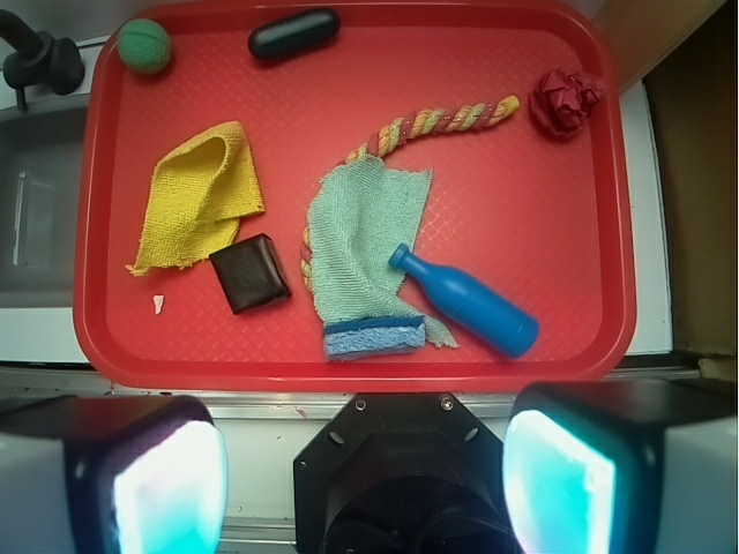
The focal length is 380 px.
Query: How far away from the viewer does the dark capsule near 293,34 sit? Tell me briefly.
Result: The camera is 30.1 cm from the dark capsule near 293,34.
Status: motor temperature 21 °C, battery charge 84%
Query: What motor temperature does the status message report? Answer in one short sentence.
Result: The motor temperature is reported as 21 °C.
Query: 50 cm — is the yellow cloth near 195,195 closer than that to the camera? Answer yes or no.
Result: Yes
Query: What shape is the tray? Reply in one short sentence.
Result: The tray is a rectangle with rounded corners.
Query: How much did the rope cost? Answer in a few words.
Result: Can't tell from the photo.
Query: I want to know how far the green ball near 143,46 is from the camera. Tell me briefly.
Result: The depth is 29.7 cm.
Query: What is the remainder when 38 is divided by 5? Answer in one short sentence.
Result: The remainder is 3.
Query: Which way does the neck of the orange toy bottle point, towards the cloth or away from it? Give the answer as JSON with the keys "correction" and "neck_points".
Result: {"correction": "the bottle is blue, not orange", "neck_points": "towards the cloth"}
